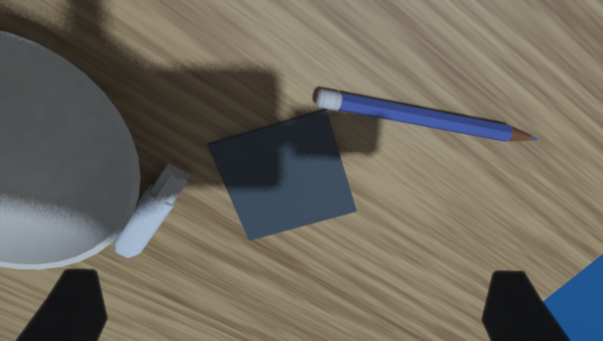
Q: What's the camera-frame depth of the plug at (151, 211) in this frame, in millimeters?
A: Depth: 234 mm.
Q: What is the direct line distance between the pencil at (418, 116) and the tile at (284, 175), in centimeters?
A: Somewhere around 6.7 cm.
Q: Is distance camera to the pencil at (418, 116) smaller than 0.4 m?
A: yes
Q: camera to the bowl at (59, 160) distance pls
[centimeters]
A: Its depth is about 22.8 cm.
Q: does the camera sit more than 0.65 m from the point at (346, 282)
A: no
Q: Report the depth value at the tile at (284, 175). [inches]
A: 9.4 in, roughly.
